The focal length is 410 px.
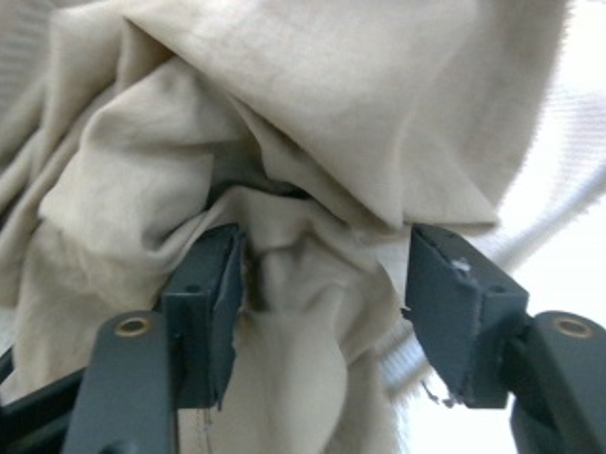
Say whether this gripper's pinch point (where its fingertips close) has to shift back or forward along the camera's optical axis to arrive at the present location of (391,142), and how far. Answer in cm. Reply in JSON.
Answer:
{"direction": "back", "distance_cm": 2.5}

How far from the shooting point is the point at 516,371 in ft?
0.23

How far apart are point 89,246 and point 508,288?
0.260ft

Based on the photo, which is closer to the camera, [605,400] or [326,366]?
[605,400]

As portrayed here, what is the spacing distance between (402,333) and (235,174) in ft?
0.23

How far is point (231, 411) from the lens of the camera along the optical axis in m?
0.10

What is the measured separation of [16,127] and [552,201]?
0.611 feet

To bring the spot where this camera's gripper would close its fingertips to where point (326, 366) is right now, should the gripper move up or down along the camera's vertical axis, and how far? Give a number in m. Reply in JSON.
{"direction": "down", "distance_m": 0.025}

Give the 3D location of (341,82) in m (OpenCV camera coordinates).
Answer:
(0.008, -0.028, 0.081)

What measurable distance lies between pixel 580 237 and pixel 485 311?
0.12 metres

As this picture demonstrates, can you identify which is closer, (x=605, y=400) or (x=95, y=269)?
(x=605, y=400)

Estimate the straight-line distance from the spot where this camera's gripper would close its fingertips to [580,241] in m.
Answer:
0.11

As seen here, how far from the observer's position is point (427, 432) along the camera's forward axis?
109mm

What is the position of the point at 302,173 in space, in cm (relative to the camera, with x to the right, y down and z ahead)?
(0.0, -1.2, 9.1)

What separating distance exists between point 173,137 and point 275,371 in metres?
0.06

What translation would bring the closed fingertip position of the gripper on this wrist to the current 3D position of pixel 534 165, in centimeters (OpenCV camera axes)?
(9.4, -3.4, 6.5)

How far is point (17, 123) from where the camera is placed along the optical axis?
3.96 inches

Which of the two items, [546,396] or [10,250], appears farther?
[10,250]

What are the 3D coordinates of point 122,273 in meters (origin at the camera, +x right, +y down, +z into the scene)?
(-0.038, 0.010, 0.085)

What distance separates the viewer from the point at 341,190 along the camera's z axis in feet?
0.31

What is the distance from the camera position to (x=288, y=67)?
3.09 inches

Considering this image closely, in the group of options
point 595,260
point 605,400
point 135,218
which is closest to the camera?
point 605,400

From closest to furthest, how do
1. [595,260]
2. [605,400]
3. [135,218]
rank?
[605,400], [135,218], [595,260]

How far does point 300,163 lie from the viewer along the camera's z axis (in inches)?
3.53

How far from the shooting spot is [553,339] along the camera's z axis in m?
0.06

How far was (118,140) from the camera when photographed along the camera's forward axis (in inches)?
3.30

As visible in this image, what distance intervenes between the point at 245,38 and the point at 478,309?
0.07 m
